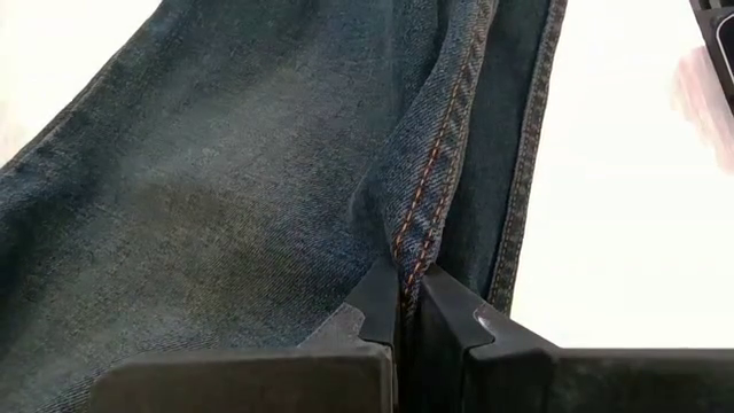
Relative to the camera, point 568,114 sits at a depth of 194 millimeters.
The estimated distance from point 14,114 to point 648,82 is 341 millimeters.
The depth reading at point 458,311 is 71 millimeters.
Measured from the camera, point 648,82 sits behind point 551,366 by 164 millimeters.
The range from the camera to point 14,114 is 196 millimeters.
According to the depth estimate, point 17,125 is 194 millimeters from the camera.
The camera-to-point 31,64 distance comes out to 204 millimeters.
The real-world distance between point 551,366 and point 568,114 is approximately 192 millimeters.
